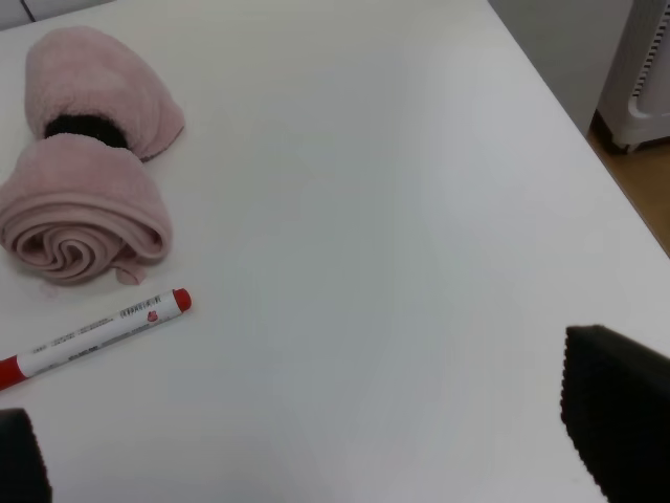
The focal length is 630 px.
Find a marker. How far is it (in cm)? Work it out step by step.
Pixel: (95, 330)
Opposite edges: (88, 326), (98, 349)
Apparent size = √((98 − 88)² + (349 − 326)²) = 25 px
True size ≈ 1.6 cm
Distance = focal length × true size / apparent size = 630 × 1.6 / 25 = 40.3 cm
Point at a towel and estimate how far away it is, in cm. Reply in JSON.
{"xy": [85, 200], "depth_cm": 37.9}
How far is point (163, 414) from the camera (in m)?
0.367
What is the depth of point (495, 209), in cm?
43.7
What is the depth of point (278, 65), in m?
0.555
